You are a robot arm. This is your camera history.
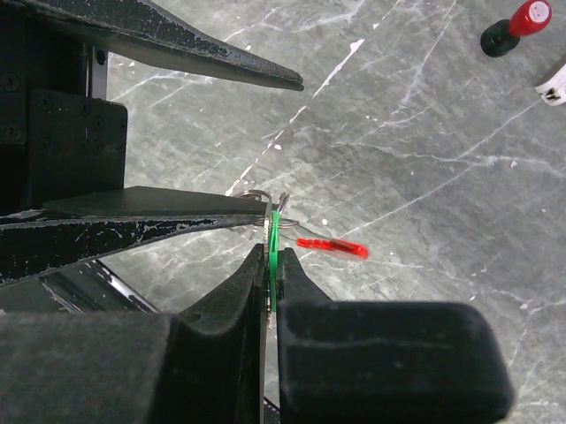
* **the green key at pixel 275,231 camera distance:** 124mm
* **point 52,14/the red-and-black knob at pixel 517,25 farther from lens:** the red-and-black knob at pixel 517,25
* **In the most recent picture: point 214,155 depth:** 434mm
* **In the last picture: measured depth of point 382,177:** 449mm
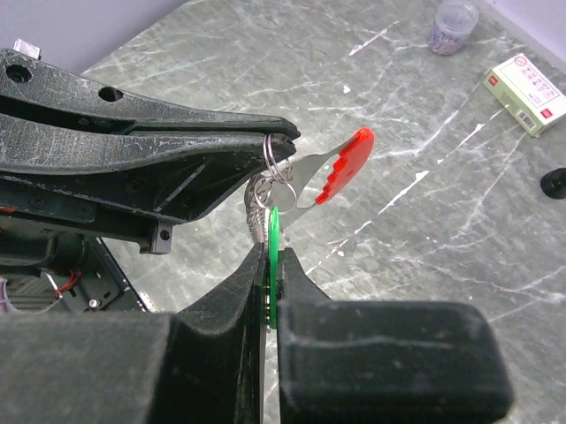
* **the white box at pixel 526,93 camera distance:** 486mm
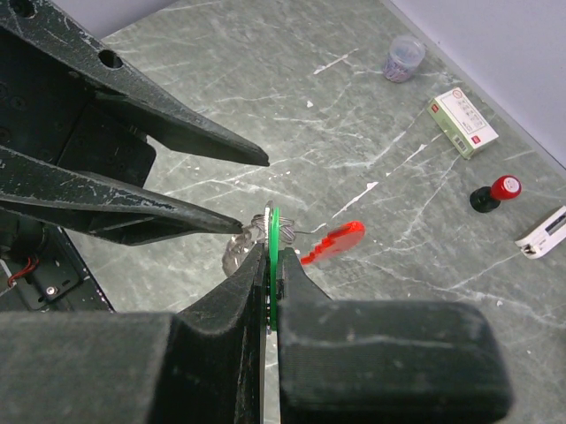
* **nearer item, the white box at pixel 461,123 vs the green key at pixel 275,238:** the green key
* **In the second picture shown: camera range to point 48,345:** 32mm
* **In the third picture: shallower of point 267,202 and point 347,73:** point 267,202
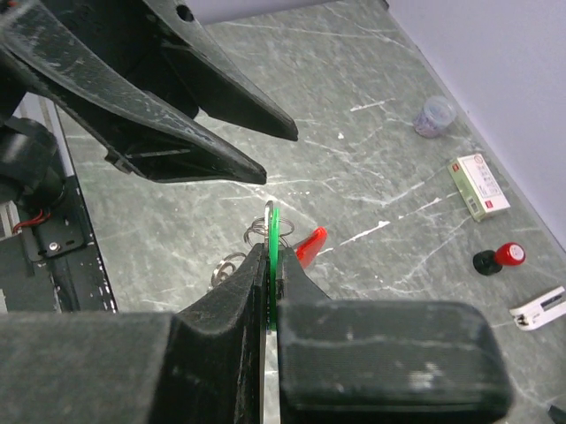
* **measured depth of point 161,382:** 31mm
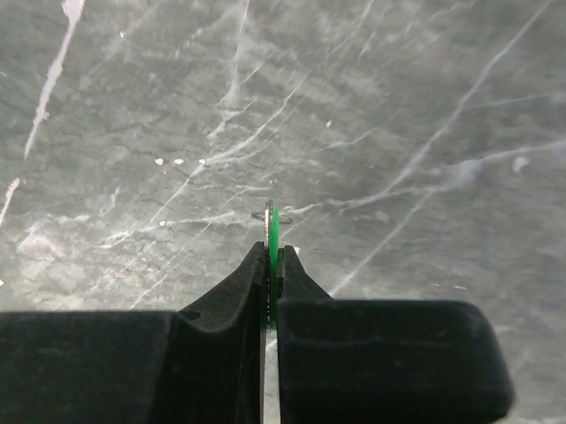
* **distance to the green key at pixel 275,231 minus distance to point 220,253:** -71mm
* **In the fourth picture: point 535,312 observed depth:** 537mm
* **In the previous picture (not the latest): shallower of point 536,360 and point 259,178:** point 259,178
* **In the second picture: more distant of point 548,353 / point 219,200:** point 548,353
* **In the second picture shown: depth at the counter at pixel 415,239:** 478mm
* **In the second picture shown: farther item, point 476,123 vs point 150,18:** point 150,18
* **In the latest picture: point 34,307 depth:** 205mm
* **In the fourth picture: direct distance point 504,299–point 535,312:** 44mm
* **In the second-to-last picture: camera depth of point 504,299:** 566mm
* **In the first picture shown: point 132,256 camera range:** 433mm
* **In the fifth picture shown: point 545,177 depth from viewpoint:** 203mm
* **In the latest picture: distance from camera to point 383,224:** 204mm
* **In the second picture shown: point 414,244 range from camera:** 476mm
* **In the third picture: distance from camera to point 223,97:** 595mm
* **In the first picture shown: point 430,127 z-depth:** 451mm
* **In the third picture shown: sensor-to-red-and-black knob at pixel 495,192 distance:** 516mm
